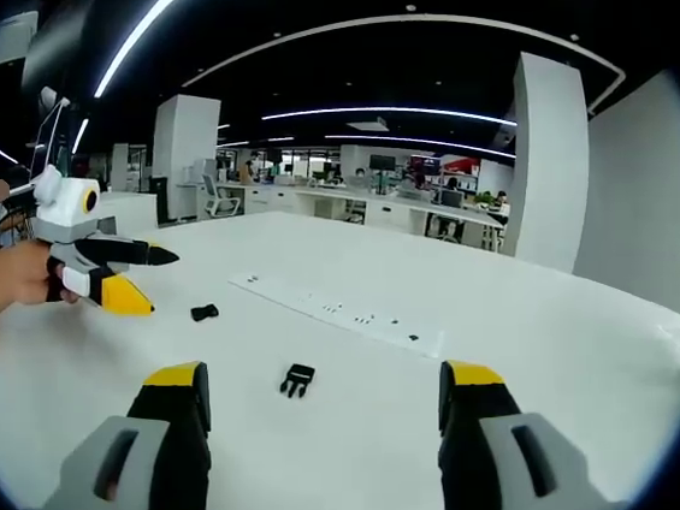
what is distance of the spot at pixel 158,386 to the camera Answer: 2.7 in
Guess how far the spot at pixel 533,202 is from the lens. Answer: 68.2 in
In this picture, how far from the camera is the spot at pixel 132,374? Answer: 5.3 in
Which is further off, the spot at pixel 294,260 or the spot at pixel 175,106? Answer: The spot at pixel 175,106
